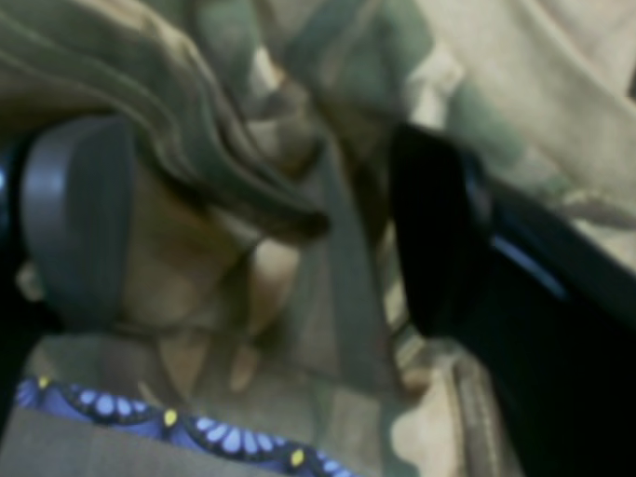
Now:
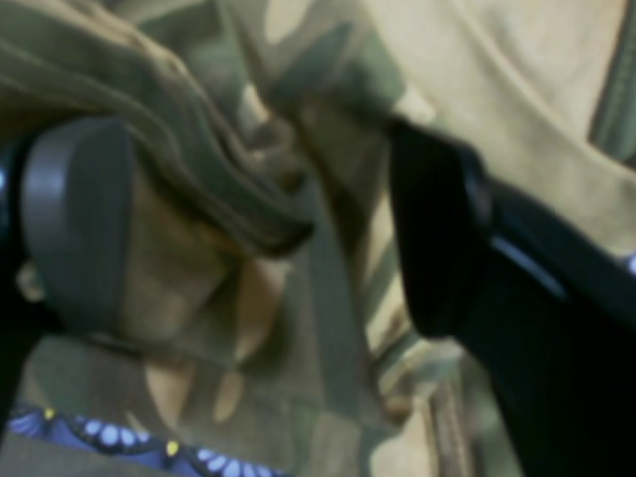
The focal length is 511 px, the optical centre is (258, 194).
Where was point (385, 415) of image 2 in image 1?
[402, 389]
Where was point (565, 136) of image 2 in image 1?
[606, 92]
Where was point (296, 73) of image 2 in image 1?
[315, 27]
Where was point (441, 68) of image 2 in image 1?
[473, 18]
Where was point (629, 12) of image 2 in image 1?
out of view
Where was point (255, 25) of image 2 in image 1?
out of view
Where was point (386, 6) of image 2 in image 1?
out of view
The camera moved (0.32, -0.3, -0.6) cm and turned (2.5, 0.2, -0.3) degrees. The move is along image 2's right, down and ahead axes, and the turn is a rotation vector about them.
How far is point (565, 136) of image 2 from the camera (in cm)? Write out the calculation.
Same point in image 1: (606, 92)
Lens distortion: small
Without the rotation = (606, 92) rotated by (-2.5, -0.2, 0.3) degrees = (601, 117)
Shift in x = 601 - 565 = 36 px
Pixels from centre = 601 - 258 = 343 px
Depth = (focal length * move right - pixels from centre * move ahead) / shift = (511 * 0.32 - 343 * (-0.6)) / 36 = (163.52 - (-205.8)) / 36 = 369.32 / 36 = 10.3 cm
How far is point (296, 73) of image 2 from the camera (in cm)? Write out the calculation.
Same point in image 1: (315, 27)
Lens distortion: small
Without the rotation = (315, 27) rotated by (-2.5, -0.2, 0.3) degrees = (313, 52)
Shift in y = 52 - 73 = -21 px
Pixels from centre = 52 - 194 = -142 px
Depth = (focal length * move down - pixels from centre * move ahead) / shift = (511 * (-0.3) - (-142) * (-0.6)) / (-21) = (-153.3 - 85.2) / (-21) = -238.5 / (-21) = 11.4 cm
